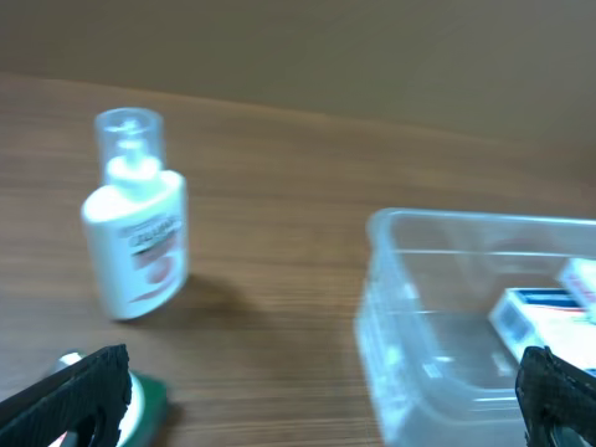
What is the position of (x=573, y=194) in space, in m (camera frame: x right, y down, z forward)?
(0.375, -0.040, 0.521)

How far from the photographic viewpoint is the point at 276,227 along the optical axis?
1.250 ft

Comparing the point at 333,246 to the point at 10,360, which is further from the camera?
the point at 333,246

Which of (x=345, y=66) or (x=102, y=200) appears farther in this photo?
(x=345, y=66)

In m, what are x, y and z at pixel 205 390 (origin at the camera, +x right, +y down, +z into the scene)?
(-0.056, 0.102, 0.250)

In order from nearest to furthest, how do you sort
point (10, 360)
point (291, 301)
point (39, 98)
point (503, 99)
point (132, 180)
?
point (132, 180), point (10, 360), point (291, 301), point (39, 98), point (503, 99)

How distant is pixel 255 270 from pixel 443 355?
0.528 feet

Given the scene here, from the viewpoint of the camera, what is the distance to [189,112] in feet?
1.776

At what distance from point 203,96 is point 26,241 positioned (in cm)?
32.7

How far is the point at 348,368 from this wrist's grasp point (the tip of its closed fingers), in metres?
0.192

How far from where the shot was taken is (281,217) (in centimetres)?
39.4

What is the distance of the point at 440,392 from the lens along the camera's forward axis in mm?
164

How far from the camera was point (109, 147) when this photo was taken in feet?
0.740

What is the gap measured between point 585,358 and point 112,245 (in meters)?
0.304

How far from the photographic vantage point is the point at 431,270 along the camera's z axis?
11.29 inches

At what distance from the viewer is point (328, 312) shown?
12.19 inches

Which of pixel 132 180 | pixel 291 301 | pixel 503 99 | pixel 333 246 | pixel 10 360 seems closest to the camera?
pixel 132 180

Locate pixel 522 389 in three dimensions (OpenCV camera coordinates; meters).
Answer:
(0.052, 0.039, 0.090)

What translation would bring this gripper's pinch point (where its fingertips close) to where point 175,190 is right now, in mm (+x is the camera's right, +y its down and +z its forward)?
(-79, -54, 155)

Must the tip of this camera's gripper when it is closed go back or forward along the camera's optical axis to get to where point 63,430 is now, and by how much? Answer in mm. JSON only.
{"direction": "back", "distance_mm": 19}

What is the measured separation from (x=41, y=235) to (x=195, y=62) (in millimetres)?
319

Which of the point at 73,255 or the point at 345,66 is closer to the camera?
the point at 73,255

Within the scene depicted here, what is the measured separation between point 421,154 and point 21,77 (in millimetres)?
540

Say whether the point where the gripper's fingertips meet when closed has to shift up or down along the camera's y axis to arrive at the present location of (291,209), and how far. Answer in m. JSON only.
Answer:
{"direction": "up", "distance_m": 0.048}

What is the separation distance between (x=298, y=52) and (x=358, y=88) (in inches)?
3.88

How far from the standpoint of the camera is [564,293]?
29.8 cm

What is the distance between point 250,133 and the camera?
52.0cm
